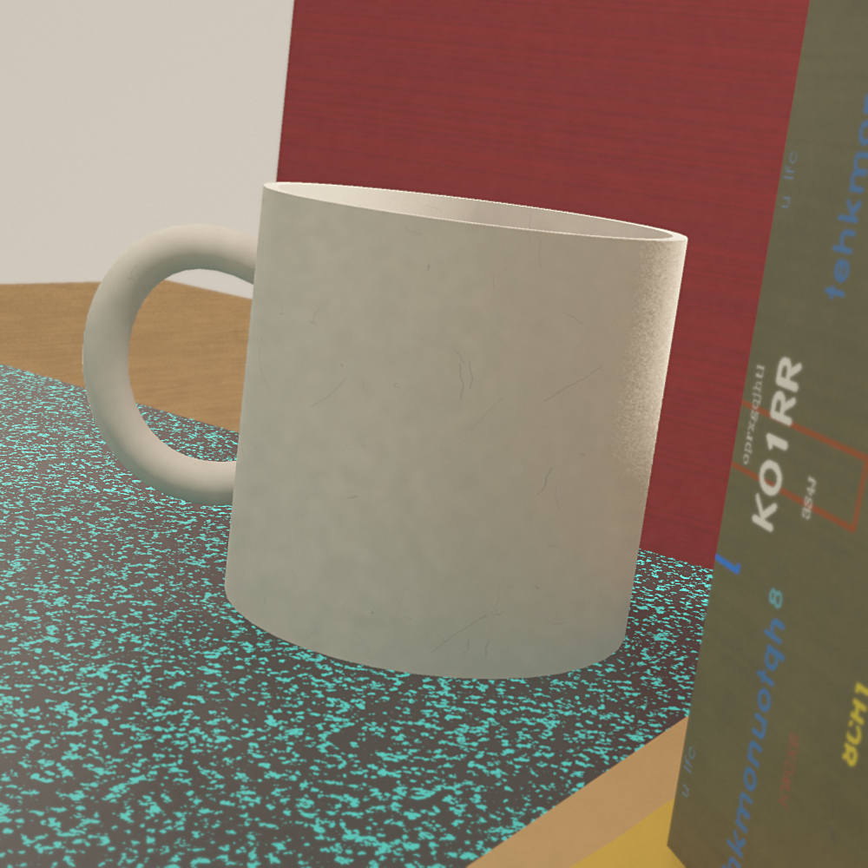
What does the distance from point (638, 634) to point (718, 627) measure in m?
0.119

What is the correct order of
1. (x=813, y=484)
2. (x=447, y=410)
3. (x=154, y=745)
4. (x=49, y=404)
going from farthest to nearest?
1. (x=49, y=404)
2. (x=447, y=410)
3. (x=154, y=745)
4. (x=813, y=484)

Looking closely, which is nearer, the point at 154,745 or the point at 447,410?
the point at 154,745

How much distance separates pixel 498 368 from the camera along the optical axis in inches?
10.89

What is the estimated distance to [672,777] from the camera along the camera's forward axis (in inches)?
9.81

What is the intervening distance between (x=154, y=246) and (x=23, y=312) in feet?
16.169

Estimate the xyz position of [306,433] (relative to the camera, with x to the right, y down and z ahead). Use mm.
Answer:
(-25, 0, 289)

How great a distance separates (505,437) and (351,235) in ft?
0.157

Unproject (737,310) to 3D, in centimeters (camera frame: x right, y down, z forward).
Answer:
(13.8, -5.6, 66.7)

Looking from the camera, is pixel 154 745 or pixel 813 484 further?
pixel 154 745

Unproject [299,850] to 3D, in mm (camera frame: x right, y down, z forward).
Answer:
(-20, 61, 215)

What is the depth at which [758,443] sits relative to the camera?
0.667 feet

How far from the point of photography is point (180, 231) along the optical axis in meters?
0.315

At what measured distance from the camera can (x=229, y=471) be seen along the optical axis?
32.5 centimetres

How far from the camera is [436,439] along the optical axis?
27.9cm

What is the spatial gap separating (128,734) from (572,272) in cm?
11.6

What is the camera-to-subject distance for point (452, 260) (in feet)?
0.893

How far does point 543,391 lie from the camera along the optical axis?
28.0cm

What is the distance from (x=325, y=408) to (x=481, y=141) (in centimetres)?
47.2

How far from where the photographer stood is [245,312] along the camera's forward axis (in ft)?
18.601

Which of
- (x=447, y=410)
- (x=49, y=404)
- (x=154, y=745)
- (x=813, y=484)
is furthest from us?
(x=49, y=404)

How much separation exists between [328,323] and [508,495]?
48 millimetres

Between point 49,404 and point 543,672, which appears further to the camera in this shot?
point 49,404
